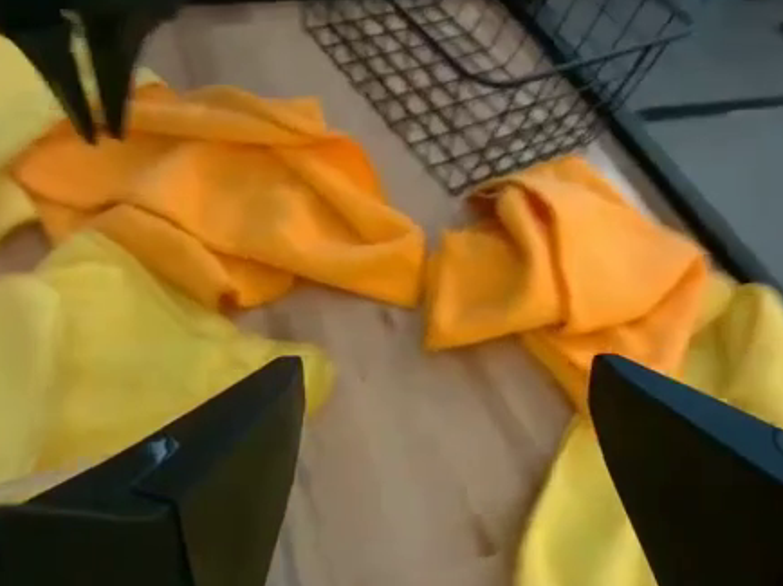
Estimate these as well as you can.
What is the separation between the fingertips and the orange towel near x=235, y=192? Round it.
33 centimetres.
